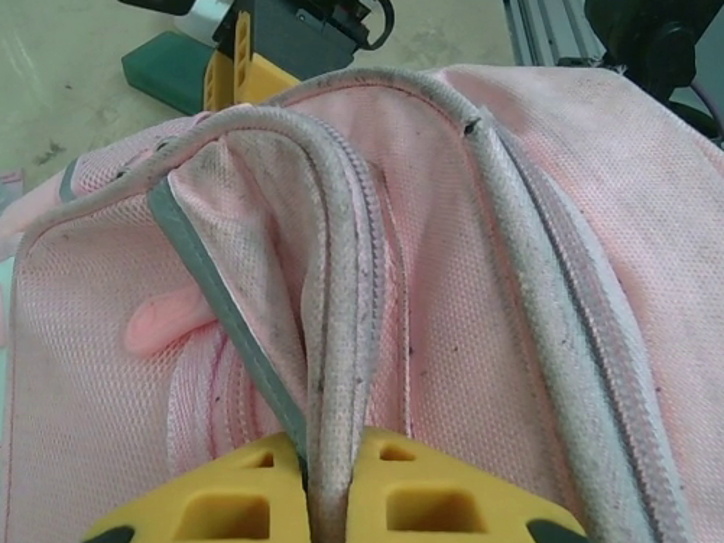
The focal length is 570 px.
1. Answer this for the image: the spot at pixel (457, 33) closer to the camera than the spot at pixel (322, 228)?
Nope.
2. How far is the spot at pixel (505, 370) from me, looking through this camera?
95 millimetres.
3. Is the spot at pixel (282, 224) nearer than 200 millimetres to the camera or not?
Yep.
